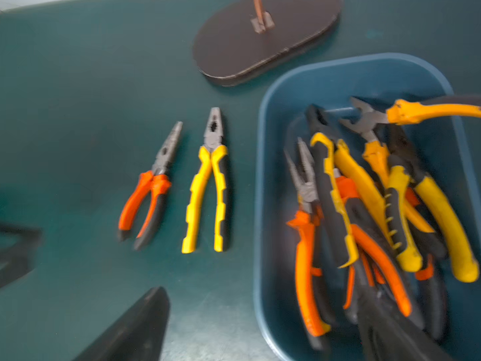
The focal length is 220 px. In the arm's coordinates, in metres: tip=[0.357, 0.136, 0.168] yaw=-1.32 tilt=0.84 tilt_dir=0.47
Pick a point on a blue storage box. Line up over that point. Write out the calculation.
Blue storage box: pixel (386, 77)
Going straight down, the gripper lands at: (295, 281)
Offset right in the picture ≈ 0.107 m
Offset up in the picture ≈ 0.188 m
Picture right, in the arm's axes = (cos(yaw), sin(yaw)) = (cos(-1.32), sin(-1.32)) = (0.248, -0.969)
Picture up, in the arm's axes = (-sin(yaw), cos(yaw)) = (0.969, 0.248)
Move = offset right × picture right + offset up × picture up = 0.107 × (0.248, -0.969) + 0.188 × (0.969, 0.248) = (0.209, -0.057) m
Target = tip + move = (0.357, 0.136) + (0.209, -0.057) = (0.566, 0.079) m
Distance to move = √(0.209² + (-0.057)²) = 0.217 m
Lined up before moving (within 0.02 m)? 0.217 ≥ 0.02, so no
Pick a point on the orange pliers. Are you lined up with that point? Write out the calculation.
Orange pliers: pixel (154, 182)
Going straight down, the gripper lands at: (295, 281)
Offset right in the picture ≈ -0.174 m
Offset up in the picture ≈ 0.106 m
Picture right, in the arm's axes = (cos(yaw), sin(yaw)) = (cos(-1.32), sin(-1.32)) = (0.248, -0.969)
Picture up, in the arm's axes = (-sin(yaw), cos(yaw)) = (0.969, 0.248)
Move = offset right × picture right + offset up × picture up = -0.174 × (0.248, -0.969) + 0.106 × (0.969, 0.248) = (0.060, 0.195) m
Target = tip + move = (0.357, 0.136) + (0.060, 0.195) = (0.417, 0.331) m
Distance to move = √(0.060² + 0.195²) = 0.204 m
Lined up (within 0.02 m)? 0.204 ≥ 0.02, so no
